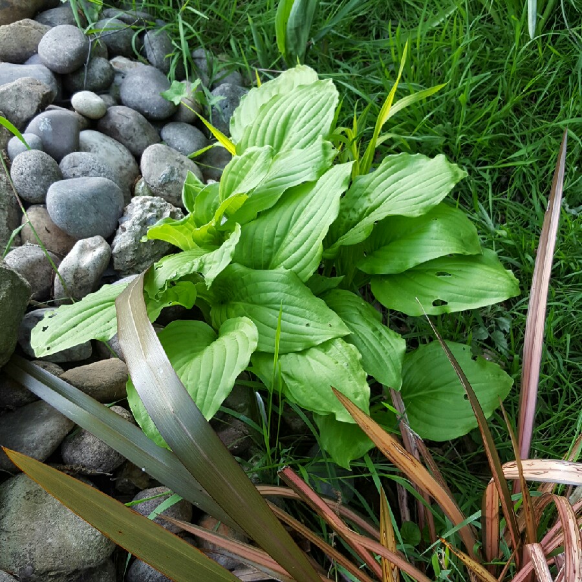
In camera coordinates, the hosta plant at <311, 271> has a depth of 35 inches.
Looking through the camera, the river rock at <136, 230> is about 40 inches away.
The hosta plant at <311, 271> and the river rock at <136, 230> are 10 inches apart.
The z-distance from the camera to pixel <344, 299> is 37 inches.
The 3D distance between pixel <344, 299> and pixel <198, 30> comes to 24 inches.
The actual distance between pixel <557, 467> and pixel <573, 61> is close to 27 inches.
